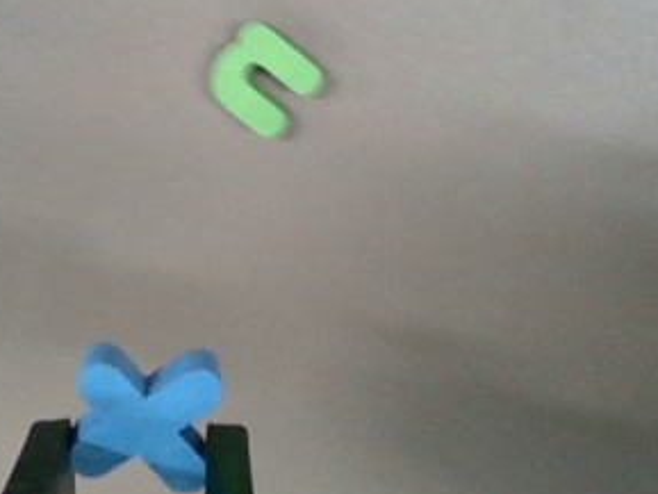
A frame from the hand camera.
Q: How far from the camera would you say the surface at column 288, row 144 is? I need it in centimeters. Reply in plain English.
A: The camera is separated from the surface at column 288, row 144 by 23.6 cm.
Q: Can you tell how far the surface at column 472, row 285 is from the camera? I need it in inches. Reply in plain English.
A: The distance between the lens and the surface at column 472, row 285 is 9.7 in.
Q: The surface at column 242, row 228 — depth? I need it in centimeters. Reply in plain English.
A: The surface at column 242, row 228 has a depth from the camera of 24.3 cm.
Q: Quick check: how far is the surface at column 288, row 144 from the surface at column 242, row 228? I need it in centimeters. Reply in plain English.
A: Between the surface at column 288, row 144 and the surface at column 242, row 228, the distance is 2.7 cm.
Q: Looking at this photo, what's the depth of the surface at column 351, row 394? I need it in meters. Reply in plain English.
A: Looking through the camera, the surface at column 351, row 394 is about 0.257 m away.
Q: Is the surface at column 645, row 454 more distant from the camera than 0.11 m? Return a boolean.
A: True
